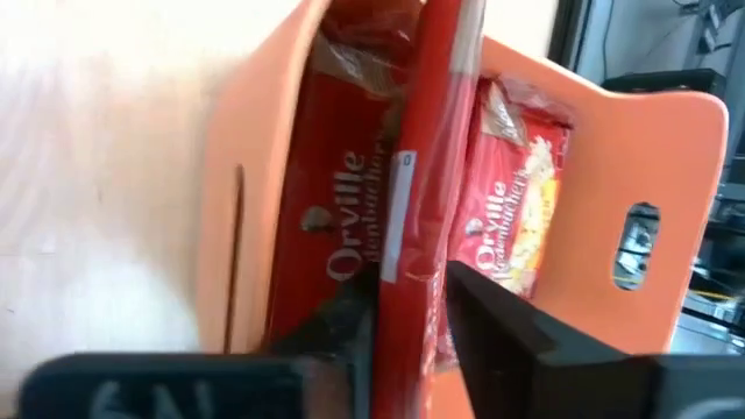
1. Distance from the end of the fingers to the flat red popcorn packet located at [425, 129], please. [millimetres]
Around 44 millimetres
